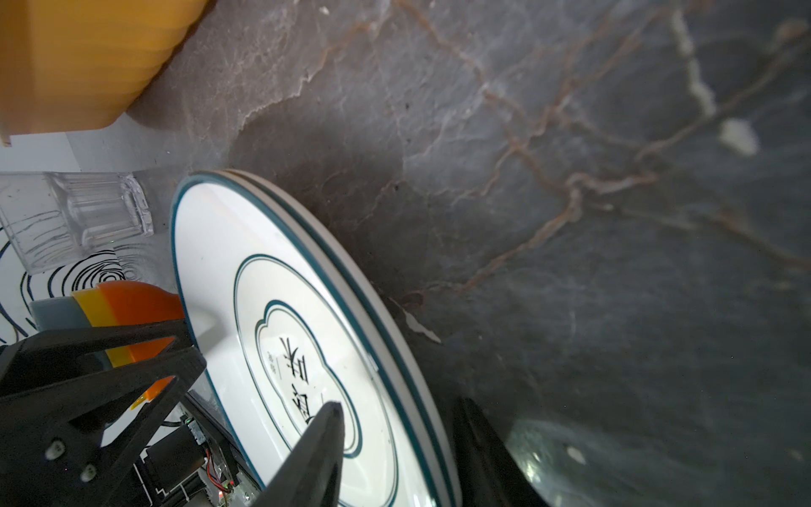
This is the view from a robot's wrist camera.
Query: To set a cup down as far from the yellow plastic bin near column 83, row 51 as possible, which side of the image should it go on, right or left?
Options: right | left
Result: right
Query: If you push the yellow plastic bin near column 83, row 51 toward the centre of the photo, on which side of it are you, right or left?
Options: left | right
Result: left
